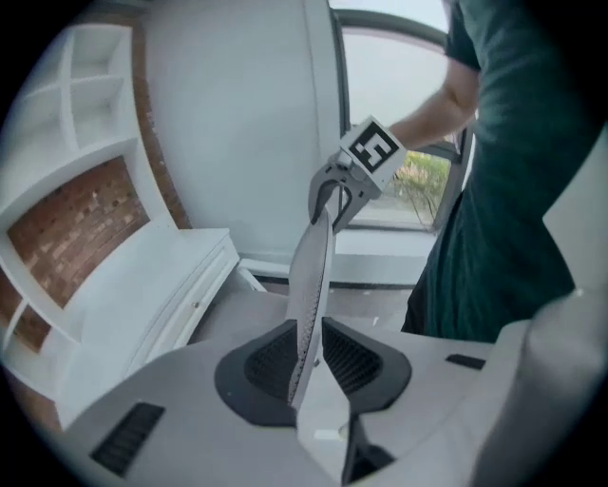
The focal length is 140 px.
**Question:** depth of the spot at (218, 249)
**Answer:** Around 515 mm

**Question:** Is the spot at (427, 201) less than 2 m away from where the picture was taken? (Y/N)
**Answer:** Y

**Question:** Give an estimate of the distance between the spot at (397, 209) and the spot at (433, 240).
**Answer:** Around 404 mm

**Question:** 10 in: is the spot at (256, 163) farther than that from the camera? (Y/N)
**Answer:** Y

